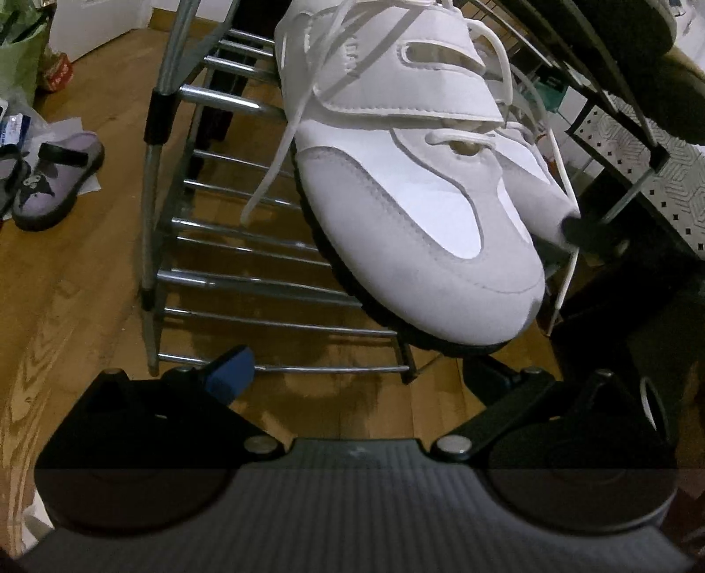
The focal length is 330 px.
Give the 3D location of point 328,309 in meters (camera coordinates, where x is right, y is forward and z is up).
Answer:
(-0.050, 0.601, -0.058)

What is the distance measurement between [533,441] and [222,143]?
0.90 metres

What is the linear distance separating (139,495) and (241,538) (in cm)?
2.1

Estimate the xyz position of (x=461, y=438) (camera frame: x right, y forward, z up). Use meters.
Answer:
(0.023, 0.062, -0.035)

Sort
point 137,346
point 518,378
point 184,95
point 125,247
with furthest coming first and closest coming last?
point 125,247
point 137,346
point 184,95
point 518,378

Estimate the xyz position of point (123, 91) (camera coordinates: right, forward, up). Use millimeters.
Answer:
(-717, 704, 574)

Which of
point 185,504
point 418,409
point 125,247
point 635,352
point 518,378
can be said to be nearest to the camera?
point 185,504

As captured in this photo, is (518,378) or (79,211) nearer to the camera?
(518,378)

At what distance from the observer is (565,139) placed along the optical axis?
1.22 m

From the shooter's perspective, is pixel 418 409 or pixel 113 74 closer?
pixel 418 409

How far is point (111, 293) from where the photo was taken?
0.40 metres

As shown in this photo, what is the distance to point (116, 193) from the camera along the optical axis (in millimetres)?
503

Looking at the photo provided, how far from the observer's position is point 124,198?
50.7cm

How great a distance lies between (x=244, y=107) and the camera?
0.552 ft

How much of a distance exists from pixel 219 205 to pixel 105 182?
0.852 feet

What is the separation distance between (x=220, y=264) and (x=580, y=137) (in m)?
1.18

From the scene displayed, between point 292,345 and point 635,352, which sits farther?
point 635,352

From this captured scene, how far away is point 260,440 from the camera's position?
63 mm

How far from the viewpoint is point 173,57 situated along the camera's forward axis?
12.0 centimetres

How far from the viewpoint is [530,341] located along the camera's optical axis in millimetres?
898

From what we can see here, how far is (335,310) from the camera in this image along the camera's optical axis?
60.7cm

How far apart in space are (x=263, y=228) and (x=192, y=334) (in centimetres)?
28.5

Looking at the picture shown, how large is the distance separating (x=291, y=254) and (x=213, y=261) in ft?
0.52
